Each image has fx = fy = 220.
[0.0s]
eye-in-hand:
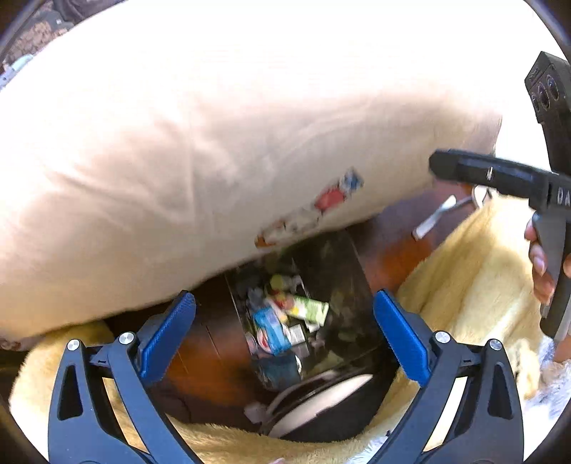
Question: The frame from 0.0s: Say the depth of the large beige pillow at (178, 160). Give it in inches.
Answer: 3.6

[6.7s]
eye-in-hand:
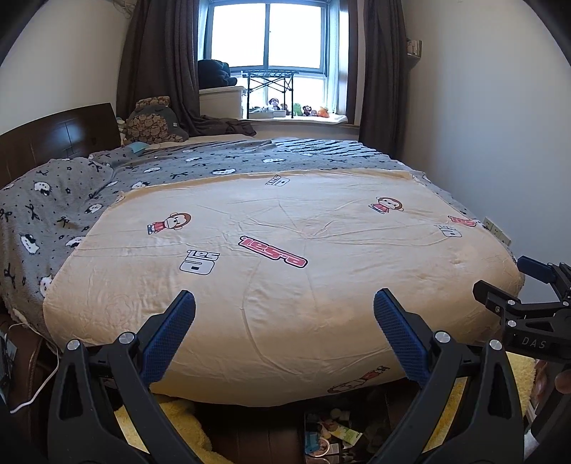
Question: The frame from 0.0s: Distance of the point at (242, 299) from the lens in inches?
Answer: 17.3

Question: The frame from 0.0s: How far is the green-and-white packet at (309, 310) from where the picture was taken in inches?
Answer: 17.2

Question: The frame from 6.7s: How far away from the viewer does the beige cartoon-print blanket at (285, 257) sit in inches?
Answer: 15.5

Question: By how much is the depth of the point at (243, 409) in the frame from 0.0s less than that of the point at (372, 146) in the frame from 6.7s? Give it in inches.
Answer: 53.8

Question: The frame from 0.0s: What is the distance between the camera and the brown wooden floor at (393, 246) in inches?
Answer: 23.6

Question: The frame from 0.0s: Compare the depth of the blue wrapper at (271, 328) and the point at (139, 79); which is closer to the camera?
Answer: point at (139, 79)

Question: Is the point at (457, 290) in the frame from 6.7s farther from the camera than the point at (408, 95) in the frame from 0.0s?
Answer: Yep

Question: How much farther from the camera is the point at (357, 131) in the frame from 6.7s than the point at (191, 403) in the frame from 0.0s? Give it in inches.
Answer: 56.5

